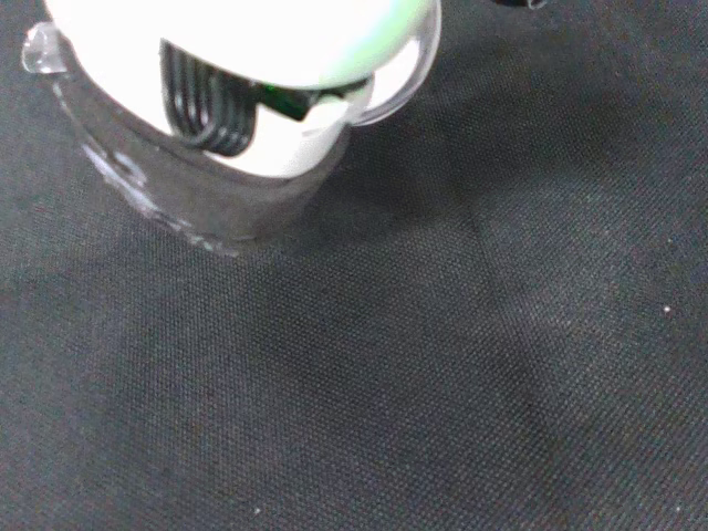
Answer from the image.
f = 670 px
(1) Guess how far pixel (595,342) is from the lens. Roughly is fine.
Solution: 0.12 m
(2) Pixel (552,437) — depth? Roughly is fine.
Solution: 0.11 m
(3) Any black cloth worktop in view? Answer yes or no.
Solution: yes
